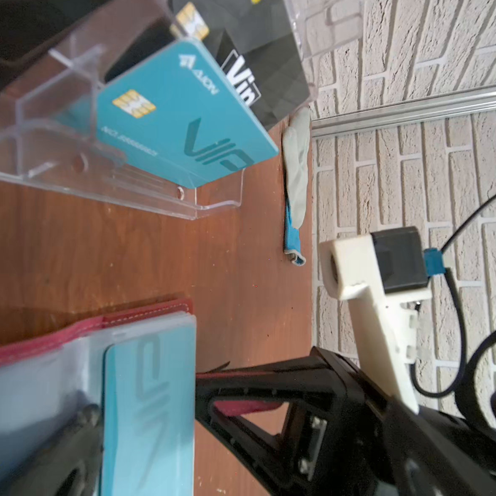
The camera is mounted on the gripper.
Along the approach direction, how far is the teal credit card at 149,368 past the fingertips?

2.5cm

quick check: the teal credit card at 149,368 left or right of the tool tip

Left

